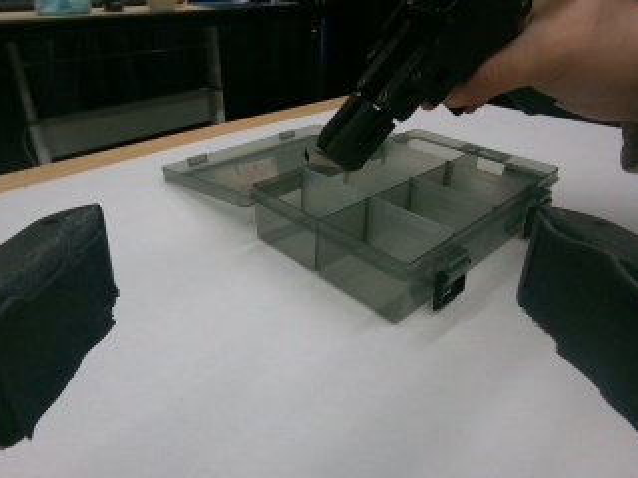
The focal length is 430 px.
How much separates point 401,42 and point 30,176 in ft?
1.293

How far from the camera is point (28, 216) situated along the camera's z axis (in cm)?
33.1

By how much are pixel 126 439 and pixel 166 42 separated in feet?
5.880

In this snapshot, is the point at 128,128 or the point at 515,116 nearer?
the point at 515,116

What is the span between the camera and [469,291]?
0.896ft

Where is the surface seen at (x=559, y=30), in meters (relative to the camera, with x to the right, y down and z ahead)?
(0.124, -0.108, 0.232)

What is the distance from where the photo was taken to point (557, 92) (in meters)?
0.256

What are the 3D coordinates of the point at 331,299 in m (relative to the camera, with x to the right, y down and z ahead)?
(0.007, 0.036, 0.260)

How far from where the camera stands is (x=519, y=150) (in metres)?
0.516

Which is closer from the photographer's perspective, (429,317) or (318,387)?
(318,387)

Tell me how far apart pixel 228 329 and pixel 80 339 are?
0.522 ft

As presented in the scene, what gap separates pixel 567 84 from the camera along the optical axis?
0.249m

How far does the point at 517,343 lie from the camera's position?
23.5 centimetres

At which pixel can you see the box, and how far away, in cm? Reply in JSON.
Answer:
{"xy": [403, 214], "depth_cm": 26.9}

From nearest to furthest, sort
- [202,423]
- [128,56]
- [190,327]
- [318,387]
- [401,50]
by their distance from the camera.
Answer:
1. [202,423]
2. [318,387]
3. [190,327]
4. [401,50]
5. [128,56]

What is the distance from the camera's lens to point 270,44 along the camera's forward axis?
6.179 ft

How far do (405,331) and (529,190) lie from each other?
0.142m

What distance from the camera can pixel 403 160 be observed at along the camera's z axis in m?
0.372
